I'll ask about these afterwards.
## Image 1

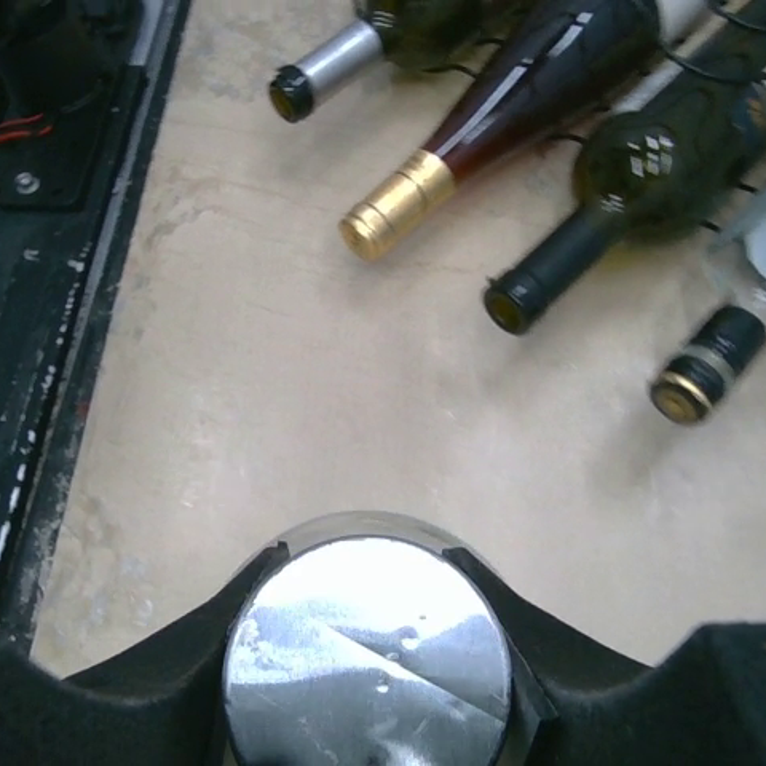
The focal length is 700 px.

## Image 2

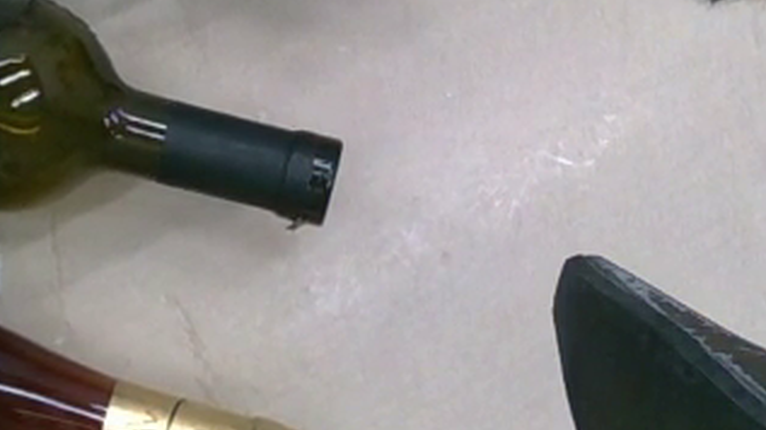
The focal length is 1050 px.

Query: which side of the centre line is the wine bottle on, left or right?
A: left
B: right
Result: A: left
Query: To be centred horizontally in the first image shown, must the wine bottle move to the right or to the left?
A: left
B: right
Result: A: left
